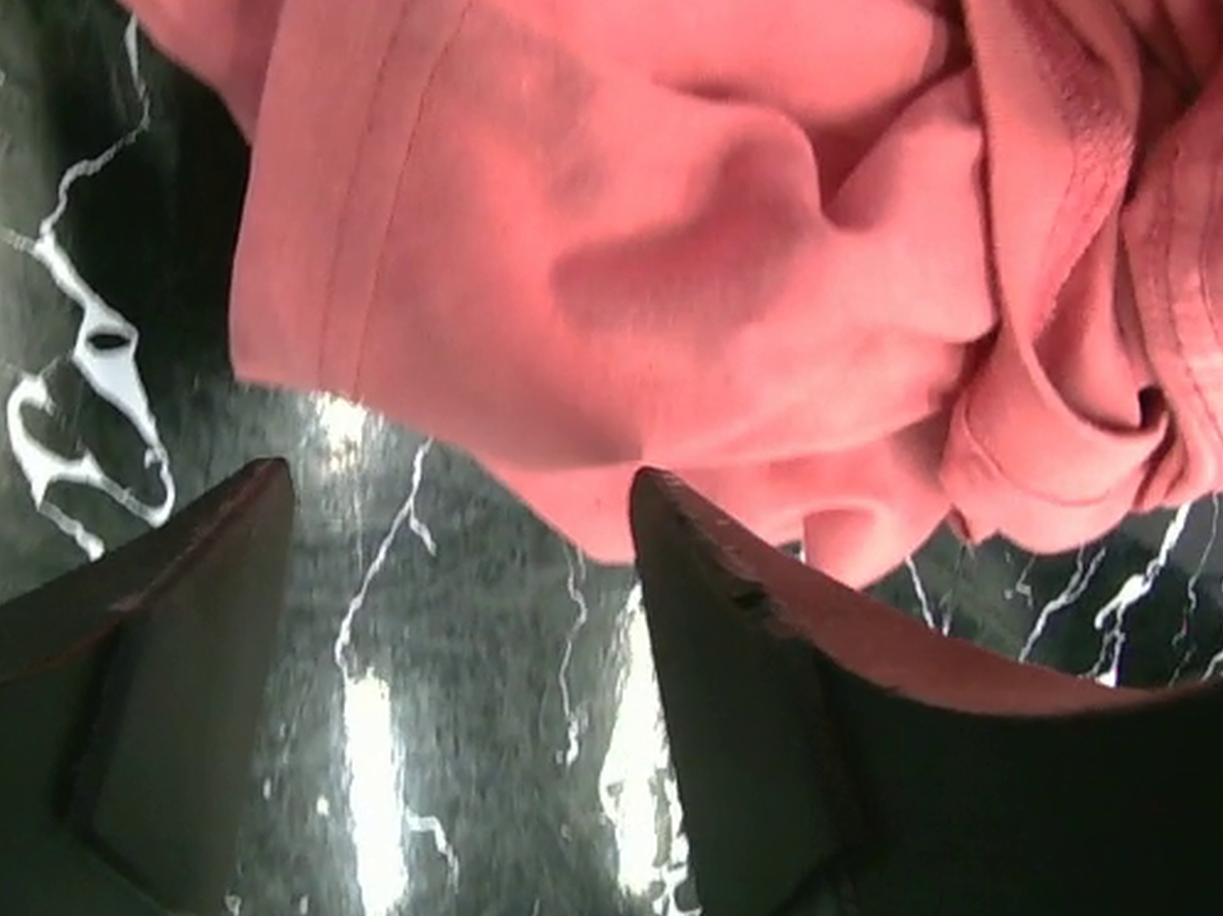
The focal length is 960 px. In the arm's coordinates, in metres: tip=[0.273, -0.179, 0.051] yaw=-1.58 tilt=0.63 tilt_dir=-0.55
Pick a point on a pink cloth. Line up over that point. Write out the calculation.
Pink cloth: at (658, 158)
Going straight down, the gripper lands at: (384, 398)
Offset right in the image: about 0.027 m
Offset up in the image: about 0.051 m
Image right, in the arm's axes = (cos(yaw), sin(yaw)) = (cos(-1.58), sin(-1.58)) = (-0.009, -1.000)
Image up, in the arm's axes = (-sin(yaw), cos(yaw)) = (1.000, -0.009)
Move = offset right * image right + offset up * image up = 0.027 * (-0.009, -1.000) + 0.051 * (1.000, -0.009) = (0.051, -0.027) m
Goal = tip + move = (0.273, -0.179) + (0.051, -0.027) = (0.324, -0.206) m
Length of the move = sqrt(0.051^2 + (-0.027)^2) = 0.058 m
Already lined up (within 0.02 m)? 0.058 >= 0.02, so no
